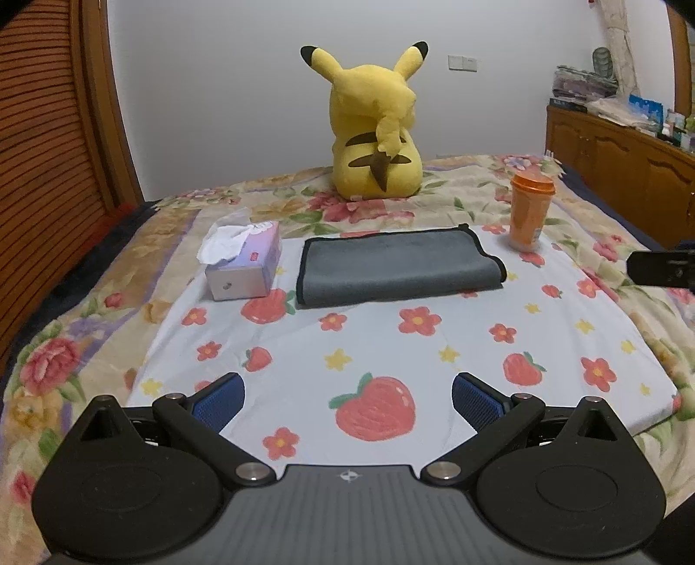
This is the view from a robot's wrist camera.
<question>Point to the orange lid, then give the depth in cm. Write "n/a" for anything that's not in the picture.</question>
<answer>(534, 182), 44.6 cm</answer>
